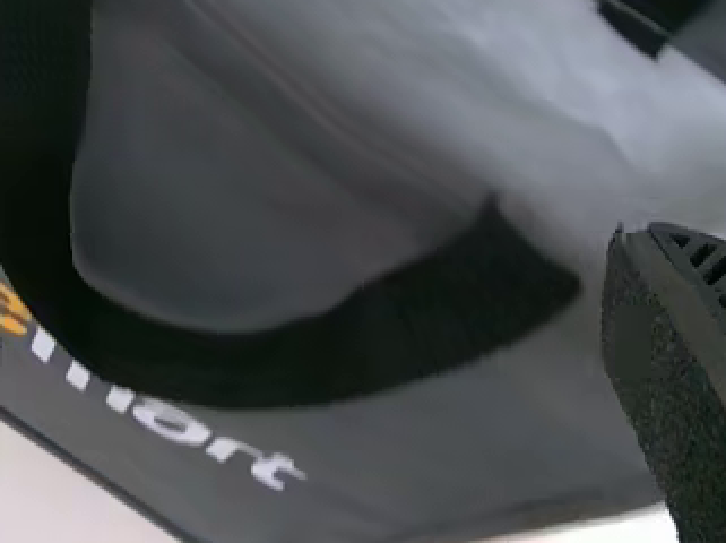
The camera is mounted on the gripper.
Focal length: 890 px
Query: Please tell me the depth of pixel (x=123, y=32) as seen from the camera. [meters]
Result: Roughly 0.190 m.
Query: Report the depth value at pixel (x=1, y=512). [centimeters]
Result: Pixel (x=1, y=512) sits about 48.9 cm away.
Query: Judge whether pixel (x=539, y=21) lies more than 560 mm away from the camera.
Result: No
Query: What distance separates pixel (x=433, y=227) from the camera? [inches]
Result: Approximately 7.4 in.
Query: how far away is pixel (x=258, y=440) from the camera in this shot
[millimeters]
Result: 331 mm or so.
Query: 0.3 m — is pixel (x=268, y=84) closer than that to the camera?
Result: Yes
